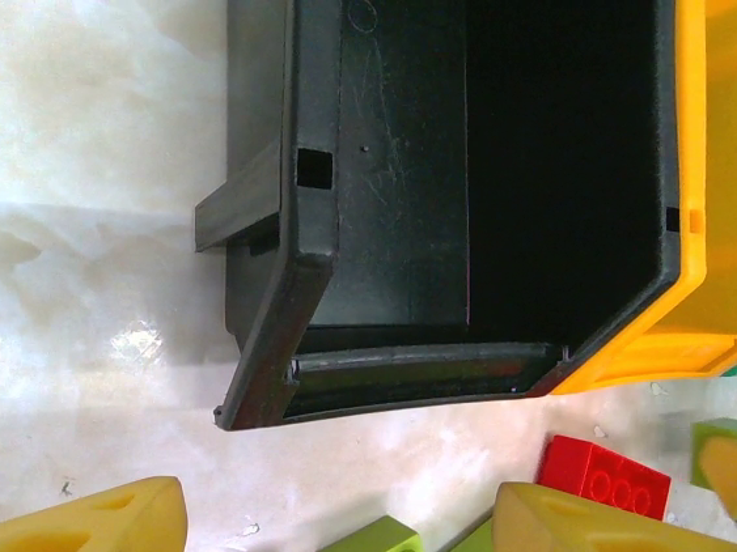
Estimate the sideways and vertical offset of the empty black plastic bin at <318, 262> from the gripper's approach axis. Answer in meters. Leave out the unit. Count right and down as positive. (-0.004, -0.040)
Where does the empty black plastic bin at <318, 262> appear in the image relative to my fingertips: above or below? above
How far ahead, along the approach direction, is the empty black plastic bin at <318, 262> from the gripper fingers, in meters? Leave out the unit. 0.019
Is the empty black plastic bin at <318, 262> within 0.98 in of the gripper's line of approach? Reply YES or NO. NO
